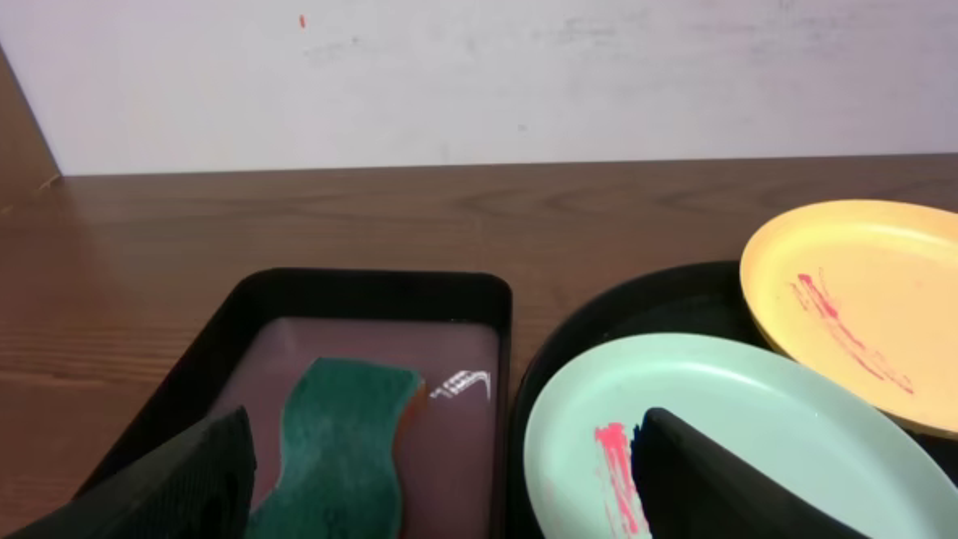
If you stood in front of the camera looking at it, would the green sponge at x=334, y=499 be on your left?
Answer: No
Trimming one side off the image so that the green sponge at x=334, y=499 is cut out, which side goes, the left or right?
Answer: Left
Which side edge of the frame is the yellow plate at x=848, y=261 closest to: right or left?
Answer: Right
